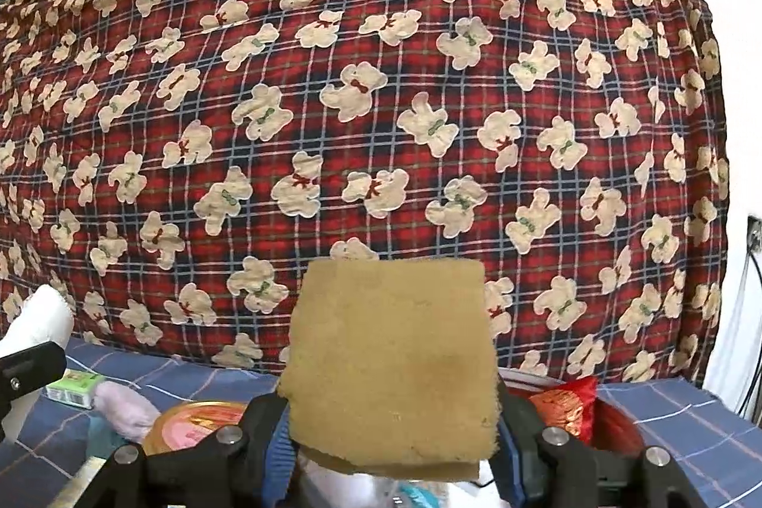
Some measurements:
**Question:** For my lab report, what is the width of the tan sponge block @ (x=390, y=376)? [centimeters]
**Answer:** Probably around 5.6 centimeters.

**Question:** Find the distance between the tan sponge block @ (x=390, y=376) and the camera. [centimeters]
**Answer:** Looks like 8.9 centimeters.

